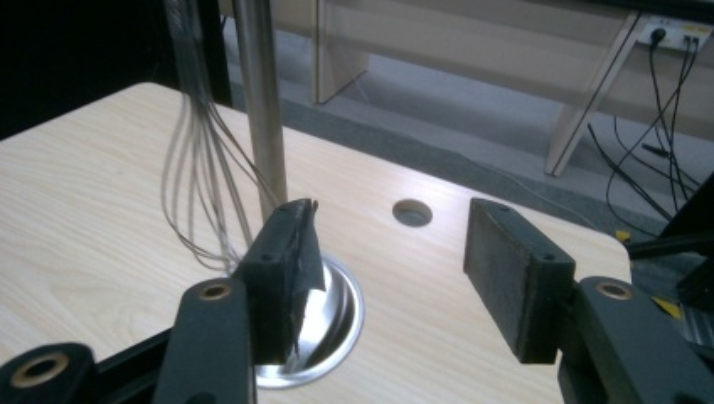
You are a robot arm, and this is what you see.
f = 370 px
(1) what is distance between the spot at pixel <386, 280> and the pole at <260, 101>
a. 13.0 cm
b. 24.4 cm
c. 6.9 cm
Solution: b.
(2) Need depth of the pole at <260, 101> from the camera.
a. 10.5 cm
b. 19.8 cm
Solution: b.
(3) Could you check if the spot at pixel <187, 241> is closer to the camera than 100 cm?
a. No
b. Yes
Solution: b.
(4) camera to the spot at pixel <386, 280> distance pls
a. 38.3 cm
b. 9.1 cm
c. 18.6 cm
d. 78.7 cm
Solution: a.
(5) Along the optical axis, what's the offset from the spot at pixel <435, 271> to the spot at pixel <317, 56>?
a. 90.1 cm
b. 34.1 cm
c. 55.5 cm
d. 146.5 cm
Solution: d.
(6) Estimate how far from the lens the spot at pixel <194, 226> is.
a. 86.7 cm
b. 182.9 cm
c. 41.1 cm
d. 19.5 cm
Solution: c.
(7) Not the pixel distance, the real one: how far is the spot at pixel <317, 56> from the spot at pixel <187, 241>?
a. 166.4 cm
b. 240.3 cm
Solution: a.
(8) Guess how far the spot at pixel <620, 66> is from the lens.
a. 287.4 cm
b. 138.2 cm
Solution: b.
